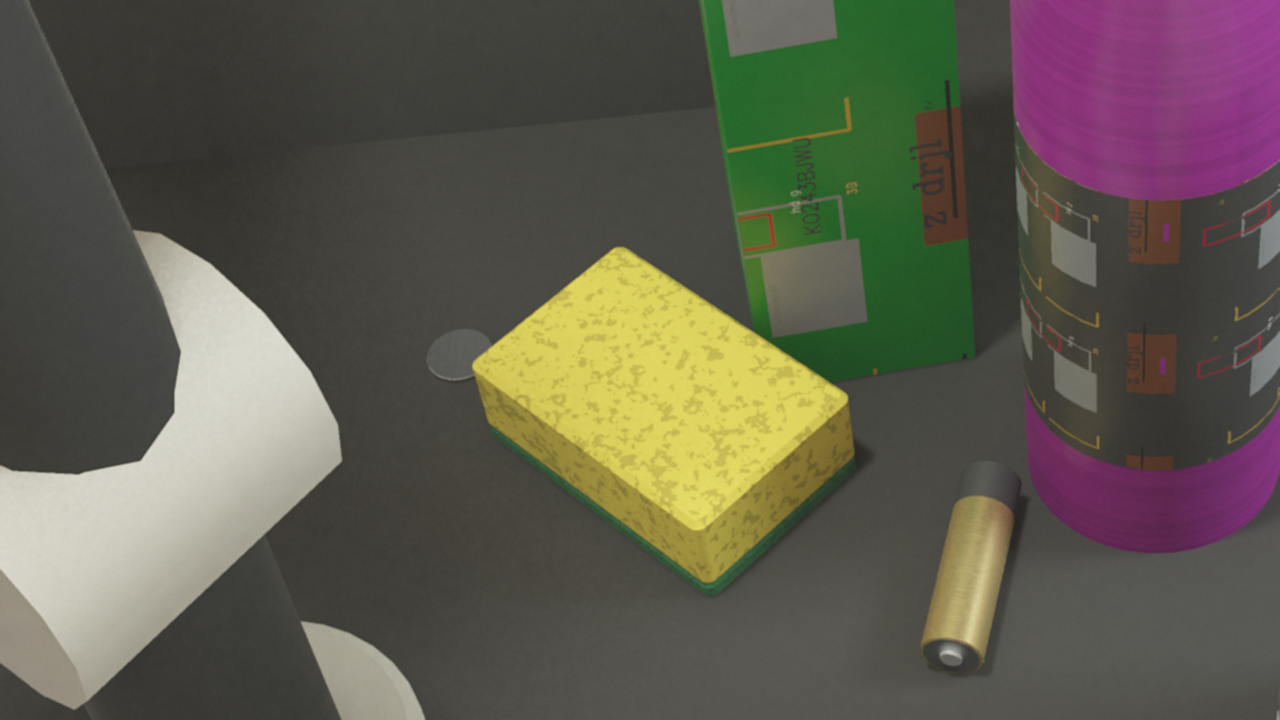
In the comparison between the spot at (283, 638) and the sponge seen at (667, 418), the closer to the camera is the spot at (283, 638).
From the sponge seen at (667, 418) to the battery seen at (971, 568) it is 10 centimeters.
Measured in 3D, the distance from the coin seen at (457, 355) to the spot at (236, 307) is 25 centimeters.
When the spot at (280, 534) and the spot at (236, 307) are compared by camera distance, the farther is the spot at (280, 534).
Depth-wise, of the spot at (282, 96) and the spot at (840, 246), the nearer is the spot at (840, 246).
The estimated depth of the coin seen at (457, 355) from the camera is 84 centimeters.
